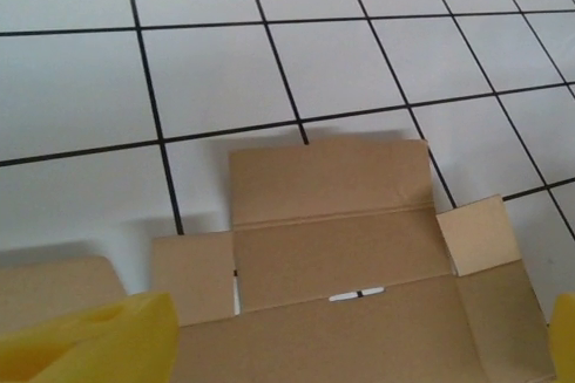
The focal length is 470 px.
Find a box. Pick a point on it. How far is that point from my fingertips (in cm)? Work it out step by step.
Where the fingertips would meet: pixel (362, 315), depth ≈ 9.4 cm
Box: pixel (359, 328), depth ≈ 29.4 cm
Ahead = object depth - fingertip depth = 29.4 - 9.4 = 20.0 cm
Right of the fingertips ≈ 0.1 cm
Down from the fingertips ≈ 8.1 cm
Straight-line distance = √(ahead² + right² + down²) = √(20.0² + 0.1² + 8.1²) = 21.6 cm
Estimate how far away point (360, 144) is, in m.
0.360
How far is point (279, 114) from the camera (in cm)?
35.4
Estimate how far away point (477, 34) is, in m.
0.479
